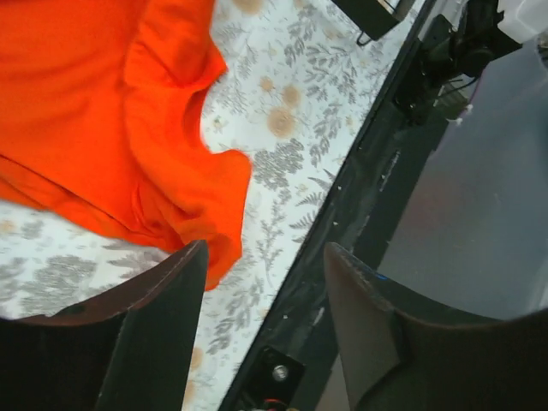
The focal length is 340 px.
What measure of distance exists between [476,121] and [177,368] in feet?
2.207

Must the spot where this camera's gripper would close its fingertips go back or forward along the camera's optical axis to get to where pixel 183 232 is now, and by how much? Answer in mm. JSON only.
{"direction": "forward", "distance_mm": 206}

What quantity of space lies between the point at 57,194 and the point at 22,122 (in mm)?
80

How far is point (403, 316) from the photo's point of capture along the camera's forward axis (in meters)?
0.069

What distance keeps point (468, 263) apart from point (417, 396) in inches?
23.74

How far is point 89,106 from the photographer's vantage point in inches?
14.35

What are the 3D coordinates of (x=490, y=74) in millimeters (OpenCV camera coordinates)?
(417, -252, 620)

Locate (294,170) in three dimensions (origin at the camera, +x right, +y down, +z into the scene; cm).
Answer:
(3.6, -5.1, 45.7)

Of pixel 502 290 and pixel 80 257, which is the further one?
pixel 502 290

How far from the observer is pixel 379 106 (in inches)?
20.43

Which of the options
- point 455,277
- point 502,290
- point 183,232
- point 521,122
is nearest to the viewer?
point 183,232

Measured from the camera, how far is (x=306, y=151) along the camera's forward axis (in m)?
0.466

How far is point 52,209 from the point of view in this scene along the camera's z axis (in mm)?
345

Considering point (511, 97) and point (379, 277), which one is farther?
point (511, 97)

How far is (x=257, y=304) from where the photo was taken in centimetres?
42.8

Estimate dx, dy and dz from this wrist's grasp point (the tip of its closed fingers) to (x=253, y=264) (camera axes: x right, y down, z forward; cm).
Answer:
(-1.6, 5.3, 27.9)

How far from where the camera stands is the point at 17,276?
1.100 feet

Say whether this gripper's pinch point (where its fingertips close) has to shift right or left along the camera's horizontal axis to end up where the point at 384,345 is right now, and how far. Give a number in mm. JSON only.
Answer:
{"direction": "right", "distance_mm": 27}

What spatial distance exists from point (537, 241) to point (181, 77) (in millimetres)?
709

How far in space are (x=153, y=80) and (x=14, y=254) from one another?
0.232m

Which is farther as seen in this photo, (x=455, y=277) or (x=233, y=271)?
(x=455, y=277)

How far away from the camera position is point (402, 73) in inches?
21.13

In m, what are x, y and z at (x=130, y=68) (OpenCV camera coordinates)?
(-0.149, -0.154, 0.364)

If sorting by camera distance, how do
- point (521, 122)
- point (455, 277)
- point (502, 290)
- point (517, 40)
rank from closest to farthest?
1. point (517, 40)
2. point (455, 277)
3. point (502, 290)
4. point (521, 122)

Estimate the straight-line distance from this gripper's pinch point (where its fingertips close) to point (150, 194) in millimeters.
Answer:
246

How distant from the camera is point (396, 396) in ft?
0.232

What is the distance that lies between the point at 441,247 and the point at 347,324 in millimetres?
517
